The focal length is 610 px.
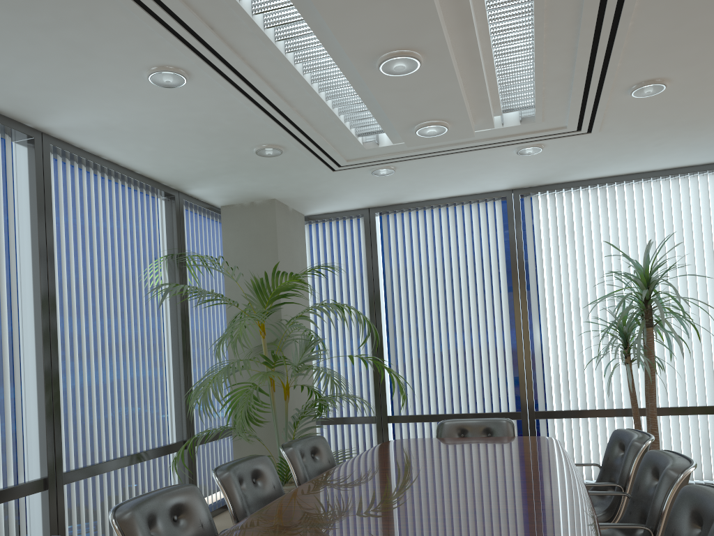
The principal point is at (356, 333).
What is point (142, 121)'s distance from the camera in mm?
3991

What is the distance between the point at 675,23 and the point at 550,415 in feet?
12.6

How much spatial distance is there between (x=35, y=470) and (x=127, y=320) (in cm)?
144

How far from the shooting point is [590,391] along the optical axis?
6119mm

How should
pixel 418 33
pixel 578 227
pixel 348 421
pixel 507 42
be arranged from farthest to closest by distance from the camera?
pixel 348 421 → pixel 578 227 → pixel 507 42 → pixel 418 33

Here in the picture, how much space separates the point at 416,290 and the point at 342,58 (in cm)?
373

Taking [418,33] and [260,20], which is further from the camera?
[260,20]

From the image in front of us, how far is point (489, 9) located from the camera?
2941 mm

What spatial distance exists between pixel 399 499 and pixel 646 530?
3.66ft

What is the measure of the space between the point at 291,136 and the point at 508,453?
2.65 m

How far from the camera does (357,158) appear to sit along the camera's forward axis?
196 inches

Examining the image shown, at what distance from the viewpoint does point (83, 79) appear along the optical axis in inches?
133

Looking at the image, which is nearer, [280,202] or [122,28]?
[122,28]

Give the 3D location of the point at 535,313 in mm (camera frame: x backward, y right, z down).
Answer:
(-6272, 1824, -201)

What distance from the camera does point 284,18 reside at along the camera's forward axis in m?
2.96

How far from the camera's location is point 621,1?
9.52 ft

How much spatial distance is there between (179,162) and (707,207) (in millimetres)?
4835

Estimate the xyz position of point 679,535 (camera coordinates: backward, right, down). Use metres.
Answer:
(-2.36, 1.24, 0.77)

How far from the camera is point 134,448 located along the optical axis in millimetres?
5004

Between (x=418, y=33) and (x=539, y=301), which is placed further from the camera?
(x=539, y=301)

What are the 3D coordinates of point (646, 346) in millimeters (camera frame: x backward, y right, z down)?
(-5394, 2535, 114)

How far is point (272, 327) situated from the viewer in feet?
19.9

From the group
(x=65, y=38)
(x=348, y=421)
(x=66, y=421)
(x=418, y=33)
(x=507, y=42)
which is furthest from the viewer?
(x=348, y=421)
